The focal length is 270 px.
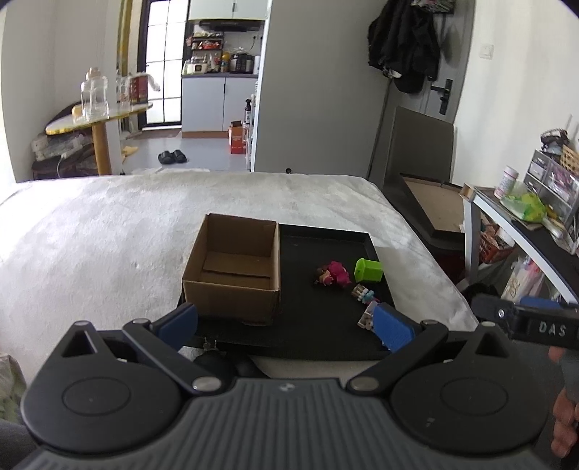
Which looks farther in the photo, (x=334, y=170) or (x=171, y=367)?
(x=334, y=170)

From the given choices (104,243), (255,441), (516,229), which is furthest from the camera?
(104,243)

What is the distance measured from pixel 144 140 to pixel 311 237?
9.589 ft

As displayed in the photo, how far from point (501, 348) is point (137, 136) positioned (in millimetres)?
3646

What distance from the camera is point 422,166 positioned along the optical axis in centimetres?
111.6

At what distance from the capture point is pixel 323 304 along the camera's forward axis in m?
0.516

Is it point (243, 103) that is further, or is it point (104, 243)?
point (243, 103)

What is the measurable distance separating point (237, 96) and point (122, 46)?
69.55 inches

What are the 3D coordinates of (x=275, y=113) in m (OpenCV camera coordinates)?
(-0.069, -0.878, 1.722)

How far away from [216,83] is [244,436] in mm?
3106

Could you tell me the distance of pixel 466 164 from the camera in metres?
1.056

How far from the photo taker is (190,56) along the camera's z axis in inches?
100.55

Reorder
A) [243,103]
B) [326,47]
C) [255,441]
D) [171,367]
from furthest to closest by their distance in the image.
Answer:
[243,103]
[326,47]
[171,367]
[255,441]

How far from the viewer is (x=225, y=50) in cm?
259.2

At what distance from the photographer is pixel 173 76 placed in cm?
271.9

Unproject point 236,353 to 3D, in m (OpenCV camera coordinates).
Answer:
(-0.079, 0.182, 0.398)

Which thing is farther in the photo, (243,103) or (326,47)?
(243,103)

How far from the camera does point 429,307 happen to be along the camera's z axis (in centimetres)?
52.6

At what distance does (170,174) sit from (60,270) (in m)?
0.580

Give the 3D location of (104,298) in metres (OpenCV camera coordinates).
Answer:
(-0.370, 0.120, 0.448)

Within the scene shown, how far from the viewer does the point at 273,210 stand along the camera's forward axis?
31.64 inches

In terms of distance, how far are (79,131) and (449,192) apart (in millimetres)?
2142

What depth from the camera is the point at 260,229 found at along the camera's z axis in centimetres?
55.0
